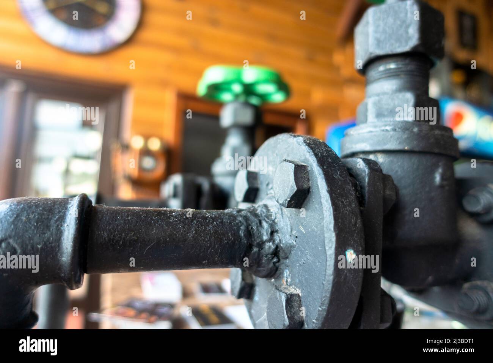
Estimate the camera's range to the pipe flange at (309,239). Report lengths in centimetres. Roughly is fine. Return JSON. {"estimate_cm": 23}
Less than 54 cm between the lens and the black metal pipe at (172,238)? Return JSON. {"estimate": true}
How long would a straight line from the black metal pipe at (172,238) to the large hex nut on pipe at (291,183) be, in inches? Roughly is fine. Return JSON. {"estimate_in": 3}
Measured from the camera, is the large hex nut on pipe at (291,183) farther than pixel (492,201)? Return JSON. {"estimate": false}
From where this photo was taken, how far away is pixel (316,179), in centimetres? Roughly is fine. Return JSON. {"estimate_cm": 23}
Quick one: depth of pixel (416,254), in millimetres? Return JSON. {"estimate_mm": 293}
